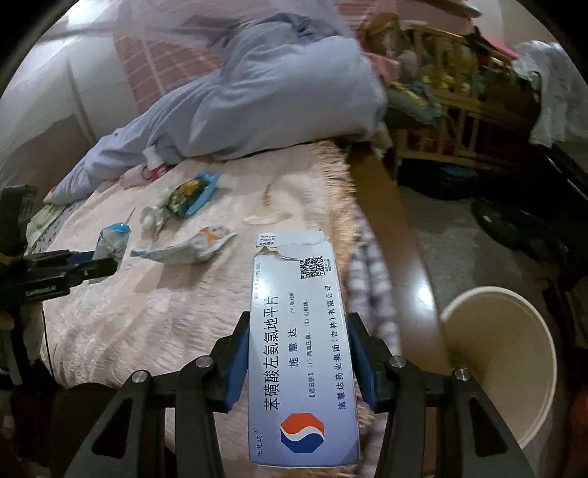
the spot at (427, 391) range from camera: 6.2 cm
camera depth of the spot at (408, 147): 84.7 cm
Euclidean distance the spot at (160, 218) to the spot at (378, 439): 42.0 cm
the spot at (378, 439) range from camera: 11.1 cm
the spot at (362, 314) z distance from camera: 17.1 cm
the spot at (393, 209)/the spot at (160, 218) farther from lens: the spot at (160, 218)
